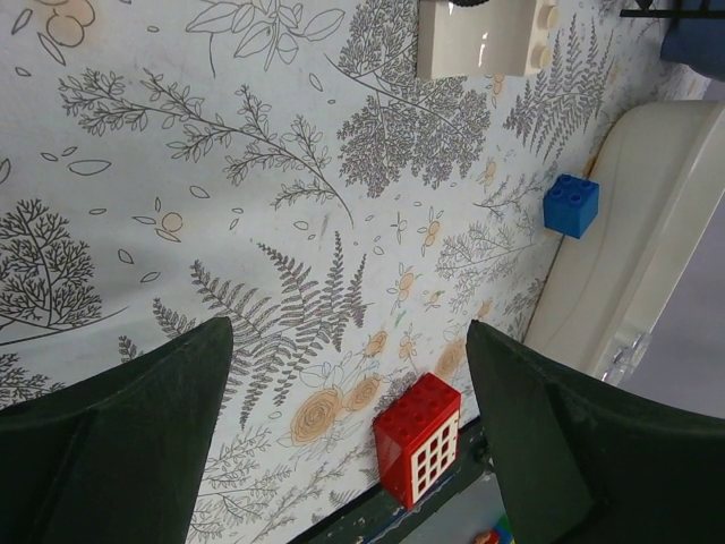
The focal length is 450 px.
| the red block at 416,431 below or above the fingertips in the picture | Below. |
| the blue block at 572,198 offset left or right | 18 cm to the right. |
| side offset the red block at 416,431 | 5 cm to the right. |
